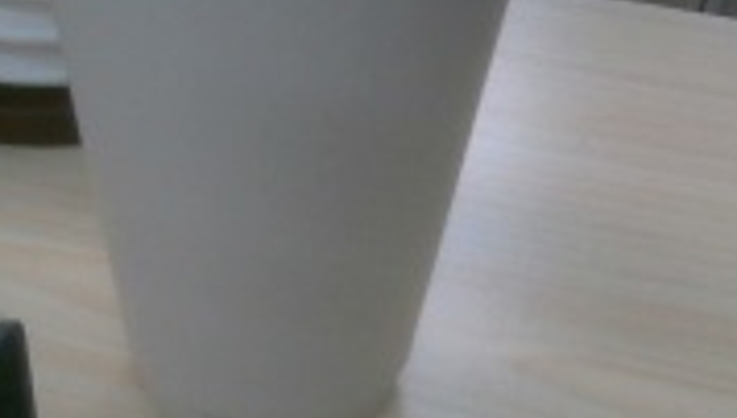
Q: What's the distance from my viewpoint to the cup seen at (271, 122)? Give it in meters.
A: 0.138 meters
